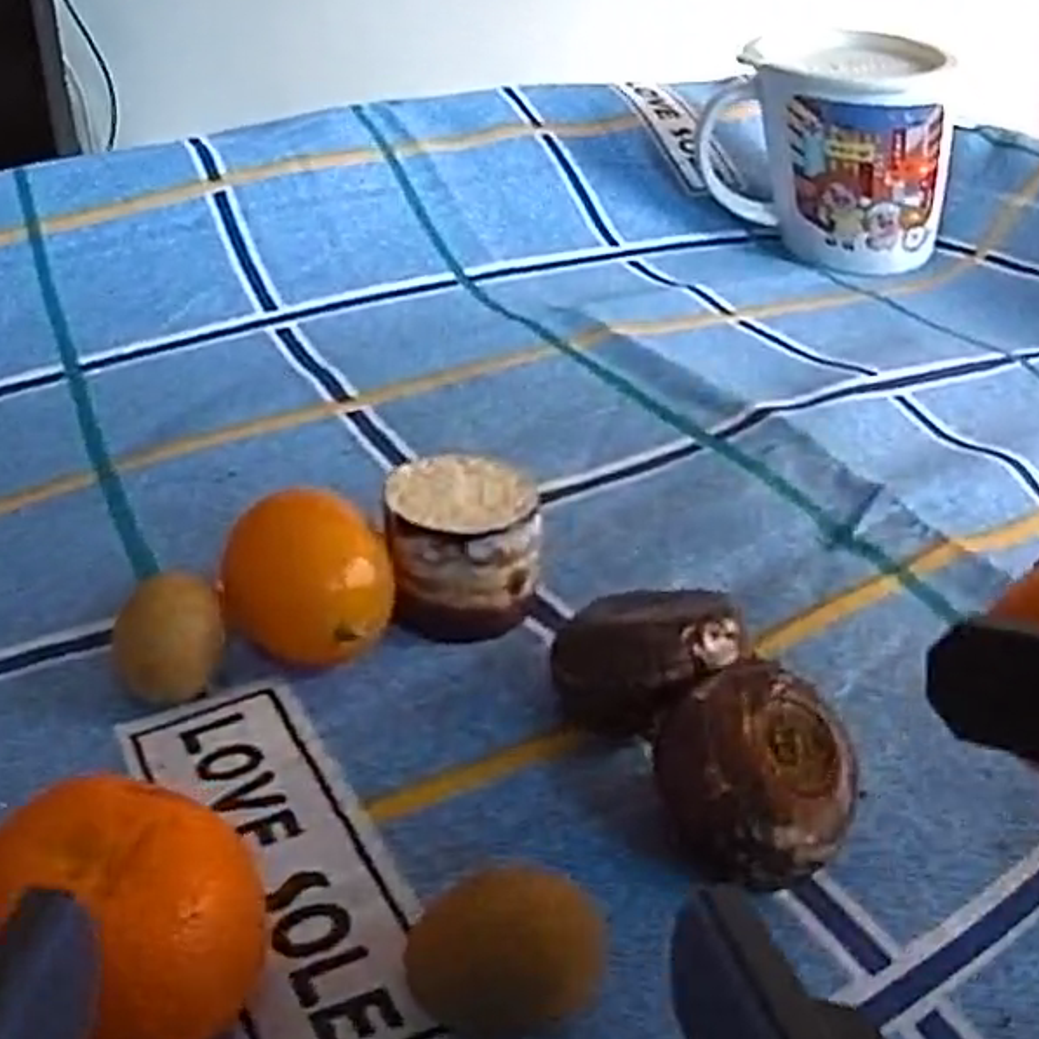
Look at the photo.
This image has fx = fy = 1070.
Input: If the dark purple-brown fruit at (754,757) and the large orange at (164,874) were both pushed leftward across the camera's view, which of the large orange at (164,874) or the dark purple-brown fruit at (754,757) would be in the lead?
A: the dark purple-brown fruit
B: the large orange
Output: B
Input: In a depth image where larger numbers mean farther from the camera, which would have the smaller value, the kiwi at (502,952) or the printed mug?
A: the kiwi
B: the printed mug
Output: A
Input: If the items were listed from top to bottom as they appear in the image, would the large orange at (164,874) come after the printed mug?
A: no
B: yes
Output: B
Input: Suppose the printed mug is pushed on its right side, camera view. Does it slide toward the large orange at (164,874)?
A: yes
B: no
Output: A
Input: In a depth image where larger numbers mean farther from the camera, which would have the smaller value, the printed mug or the dark purple-brown fruit at (754,757)?
A: the printed mug
B: the dark purple-brown fruit
Output: B
Input: To slide the printed mug toward the centre of the photo, which side of it should I push, left or right?
A: left
B: right
Output: B
